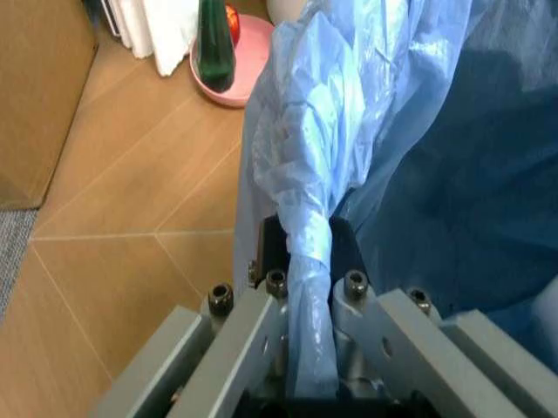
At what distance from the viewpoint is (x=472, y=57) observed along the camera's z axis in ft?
0.571

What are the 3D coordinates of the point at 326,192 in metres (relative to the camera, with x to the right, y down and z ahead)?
(0.018, -0.005, 0.102)

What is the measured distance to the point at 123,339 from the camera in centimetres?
40.7

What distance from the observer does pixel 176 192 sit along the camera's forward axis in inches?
19.75

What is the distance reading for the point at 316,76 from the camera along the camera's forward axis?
4.12 inches

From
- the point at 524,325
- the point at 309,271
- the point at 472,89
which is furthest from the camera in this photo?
the point at 524,325

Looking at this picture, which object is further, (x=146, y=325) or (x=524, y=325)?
(x=146, y=325)

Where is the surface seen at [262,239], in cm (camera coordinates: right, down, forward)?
(-0.5, 0.9, 10.9)

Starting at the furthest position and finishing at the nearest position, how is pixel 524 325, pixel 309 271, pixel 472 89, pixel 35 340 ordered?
pixel 35 340 → pixel 524 325 → pixel 472 89 → pixel 309 271

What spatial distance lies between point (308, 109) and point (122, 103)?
589mm

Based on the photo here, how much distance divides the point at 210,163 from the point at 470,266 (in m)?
0.424

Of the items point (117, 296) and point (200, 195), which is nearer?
point (117, 296)

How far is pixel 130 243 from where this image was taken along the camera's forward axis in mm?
461

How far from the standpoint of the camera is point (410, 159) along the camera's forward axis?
220mm

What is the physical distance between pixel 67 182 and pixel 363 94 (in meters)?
0.555

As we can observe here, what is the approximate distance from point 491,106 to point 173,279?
1.380 ft

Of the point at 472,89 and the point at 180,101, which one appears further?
the point at 180,101

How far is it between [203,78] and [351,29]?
0.507 m

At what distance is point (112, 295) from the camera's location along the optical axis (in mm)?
428

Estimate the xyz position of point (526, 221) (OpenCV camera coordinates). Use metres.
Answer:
(0.167, 0.006, 0.188)

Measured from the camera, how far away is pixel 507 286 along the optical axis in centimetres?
20.9

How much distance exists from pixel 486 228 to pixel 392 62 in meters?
0.148

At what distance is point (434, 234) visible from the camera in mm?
239
